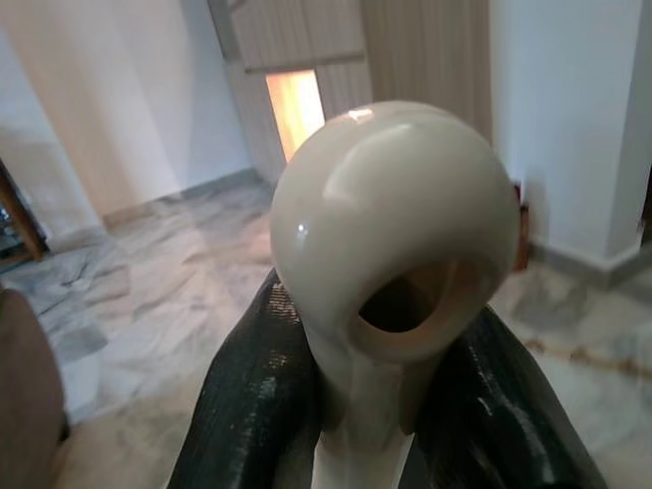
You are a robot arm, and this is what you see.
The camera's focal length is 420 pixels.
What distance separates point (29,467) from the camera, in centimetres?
Estimated at 83.8 cm.

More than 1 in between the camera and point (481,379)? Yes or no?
Yes

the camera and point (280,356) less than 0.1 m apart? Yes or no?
Yes

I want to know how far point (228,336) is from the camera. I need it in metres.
Around 0.069 m.

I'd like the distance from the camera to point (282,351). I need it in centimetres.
That's 6.1 cm.

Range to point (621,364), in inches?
Around 38.7 in.

